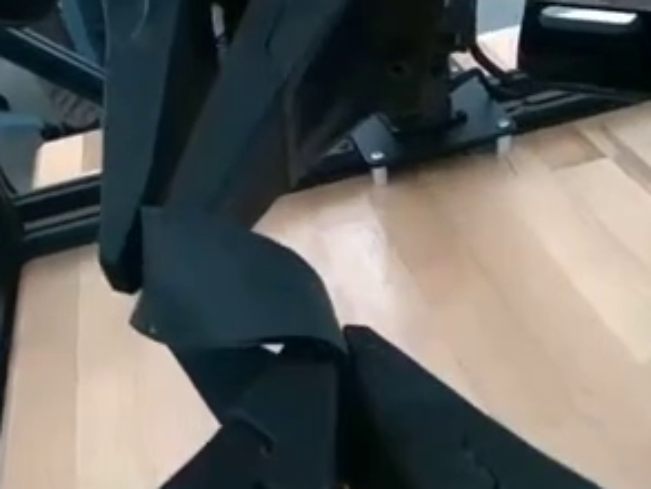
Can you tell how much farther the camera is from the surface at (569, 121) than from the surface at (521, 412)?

8.5 inches.

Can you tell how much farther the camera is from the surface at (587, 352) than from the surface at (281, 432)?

14.4 inches.

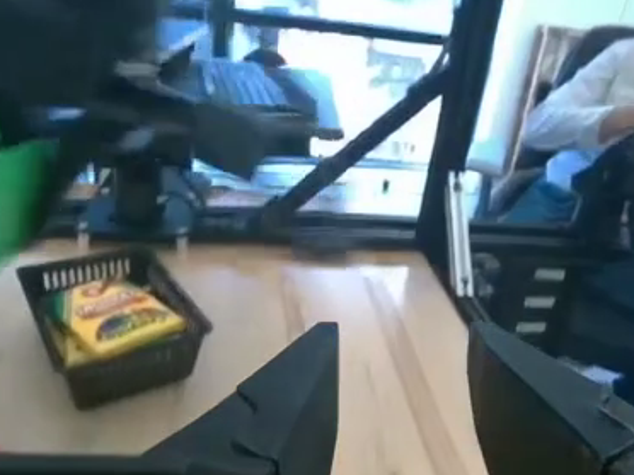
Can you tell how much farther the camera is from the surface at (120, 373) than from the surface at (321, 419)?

12.9 inches.

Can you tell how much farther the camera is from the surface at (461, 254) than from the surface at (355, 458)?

9.7 inches.

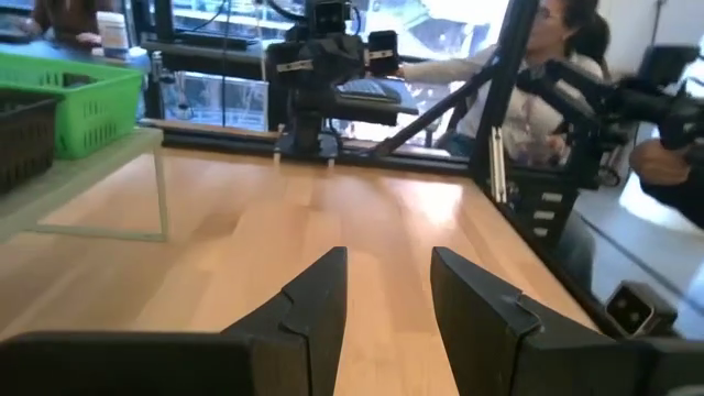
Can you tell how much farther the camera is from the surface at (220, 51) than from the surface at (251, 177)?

14.9 inches.

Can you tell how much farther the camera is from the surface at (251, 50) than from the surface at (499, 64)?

13.3 inches.

